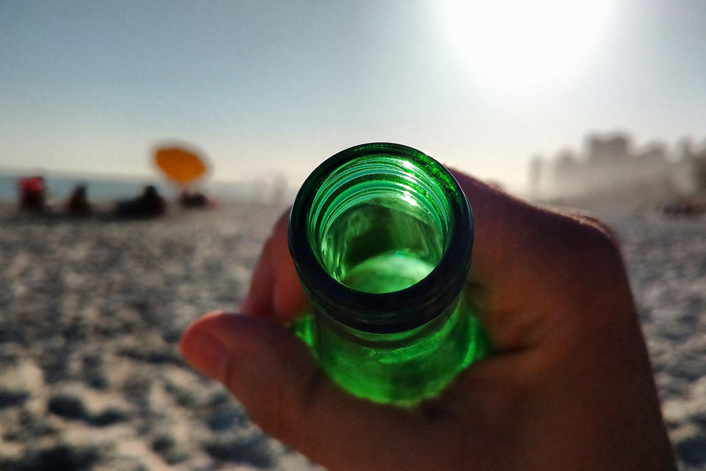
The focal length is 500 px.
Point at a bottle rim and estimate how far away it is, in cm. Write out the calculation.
Position in the image: (389, 302)
Endpoints: (289, 226), (464, 282)
Size in the image = √((464 − 289)² + (282 − 226)²) = 184 px
Real size ≈ 2.6 cm
Depth = focal length × real size ÷ size in the image = 500 × 2.6 ÷ 184 = 7.1 cm
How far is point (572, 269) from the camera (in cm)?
9.9
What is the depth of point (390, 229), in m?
0.100
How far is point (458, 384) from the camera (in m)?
0.096
